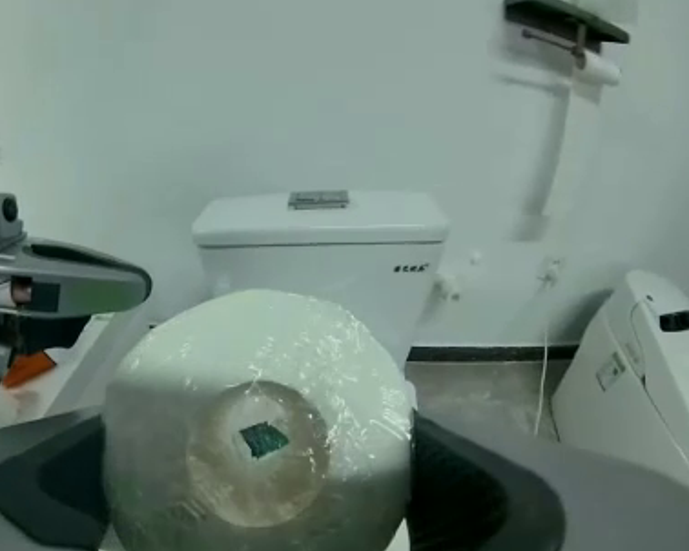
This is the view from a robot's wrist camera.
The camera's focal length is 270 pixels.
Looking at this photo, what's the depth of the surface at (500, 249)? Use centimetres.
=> 78.0 centimetres.
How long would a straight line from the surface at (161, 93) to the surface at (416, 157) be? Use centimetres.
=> 61.8 centimetres.
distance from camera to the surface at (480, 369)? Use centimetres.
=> 108.1 centimetres.
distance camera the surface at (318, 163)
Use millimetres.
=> 619 millimetres.
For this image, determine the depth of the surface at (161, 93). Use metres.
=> 0.477 metres.
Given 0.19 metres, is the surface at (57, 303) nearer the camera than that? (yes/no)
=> Yes.
